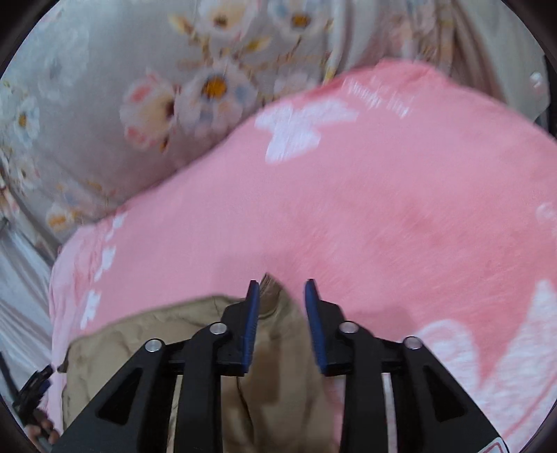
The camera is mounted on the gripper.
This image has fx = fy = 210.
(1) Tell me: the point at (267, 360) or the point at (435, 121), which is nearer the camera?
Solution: The point at (267, 360).
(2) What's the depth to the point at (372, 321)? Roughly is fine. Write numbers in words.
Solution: One hundred forty-eight millimetres.
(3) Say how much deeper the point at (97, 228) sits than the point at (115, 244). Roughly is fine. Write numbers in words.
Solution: Eighty-six millimetres.
